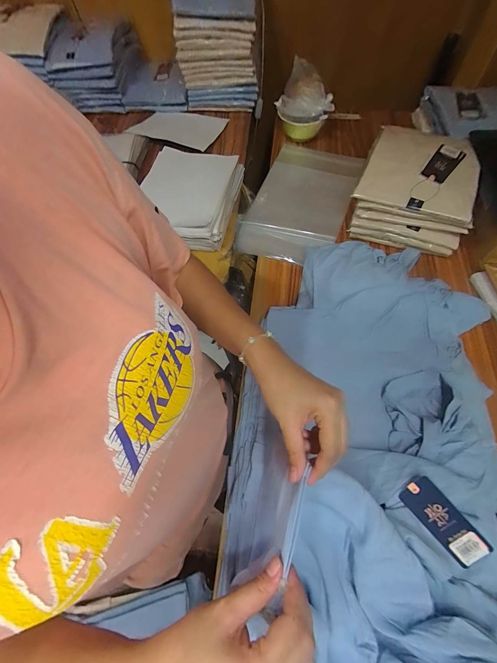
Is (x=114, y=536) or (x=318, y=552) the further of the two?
(x=318, y=552)

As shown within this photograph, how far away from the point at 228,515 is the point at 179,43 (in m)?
1.126

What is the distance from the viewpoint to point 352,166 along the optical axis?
2.492ft

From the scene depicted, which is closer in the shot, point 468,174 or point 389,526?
point 389,526

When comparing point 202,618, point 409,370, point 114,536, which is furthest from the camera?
point 409,370

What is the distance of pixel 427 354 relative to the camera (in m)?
0.465

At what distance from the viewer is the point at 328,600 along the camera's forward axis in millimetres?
310

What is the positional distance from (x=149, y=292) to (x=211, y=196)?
23.74 inches

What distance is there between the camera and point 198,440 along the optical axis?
325 millimetres

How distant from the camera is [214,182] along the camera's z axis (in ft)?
2.340

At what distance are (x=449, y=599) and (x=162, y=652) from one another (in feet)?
1.075

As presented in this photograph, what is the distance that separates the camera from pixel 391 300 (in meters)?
0.483

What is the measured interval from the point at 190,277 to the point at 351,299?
284mm

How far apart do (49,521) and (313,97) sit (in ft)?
3.011

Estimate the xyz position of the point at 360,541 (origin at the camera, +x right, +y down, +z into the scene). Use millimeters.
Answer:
(120, 223, 298)

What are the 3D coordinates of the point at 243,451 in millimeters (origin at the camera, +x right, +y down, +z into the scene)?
(-8, 189, 440)

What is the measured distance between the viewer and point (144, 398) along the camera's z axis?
0.197 m

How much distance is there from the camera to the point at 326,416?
244 millimetres

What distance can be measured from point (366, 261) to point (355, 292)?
0.084m

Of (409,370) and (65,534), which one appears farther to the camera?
(409,370)

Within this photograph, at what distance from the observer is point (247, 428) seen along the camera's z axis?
1.505 feet

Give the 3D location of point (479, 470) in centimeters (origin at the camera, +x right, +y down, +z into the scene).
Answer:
(32.2, 19.4, 38.9)

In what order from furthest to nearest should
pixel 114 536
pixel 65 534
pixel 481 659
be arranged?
pixel 481 659
pixel 114 536
pixel 65 534
